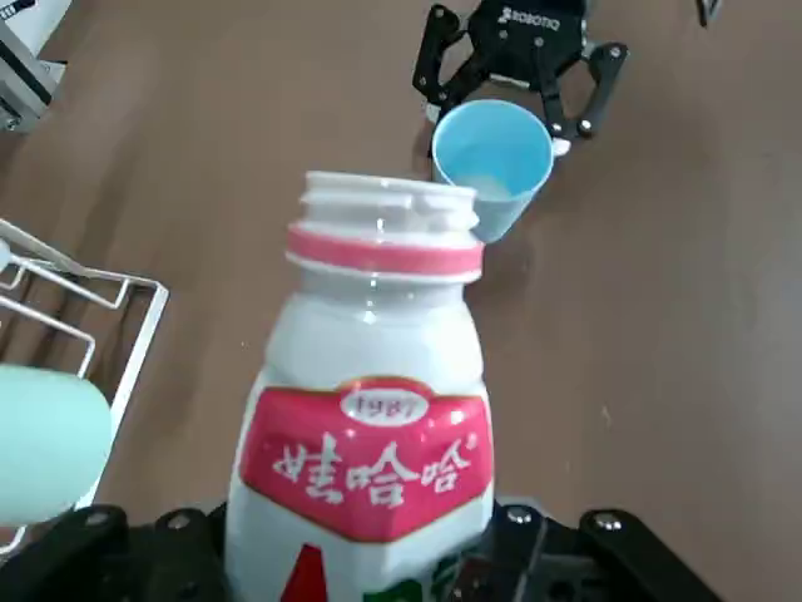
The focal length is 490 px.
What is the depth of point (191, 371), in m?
0.340
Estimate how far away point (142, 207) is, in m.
0.383
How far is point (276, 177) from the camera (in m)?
0.394
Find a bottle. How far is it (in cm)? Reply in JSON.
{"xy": [360, 494], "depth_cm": 8.5}
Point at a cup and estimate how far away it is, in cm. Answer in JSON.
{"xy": [491, 147], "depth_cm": 35.2}
